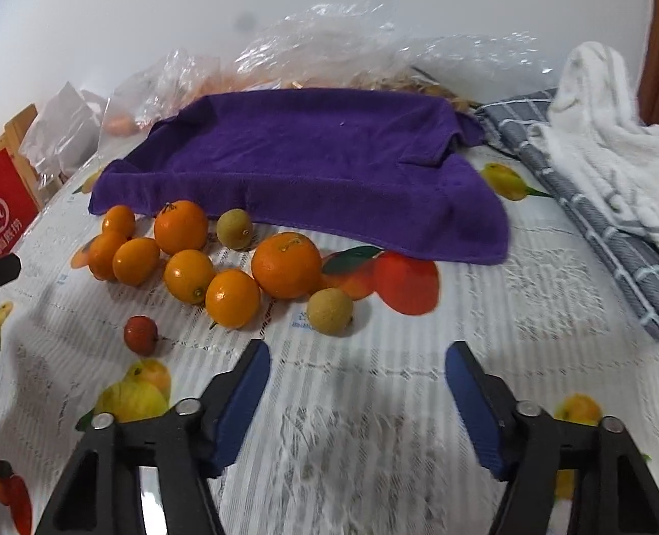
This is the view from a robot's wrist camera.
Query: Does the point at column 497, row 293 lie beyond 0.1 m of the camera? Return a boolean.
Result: true
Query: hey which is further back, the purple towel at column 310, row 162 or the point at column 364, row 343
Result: purple towel at column 310, row 162
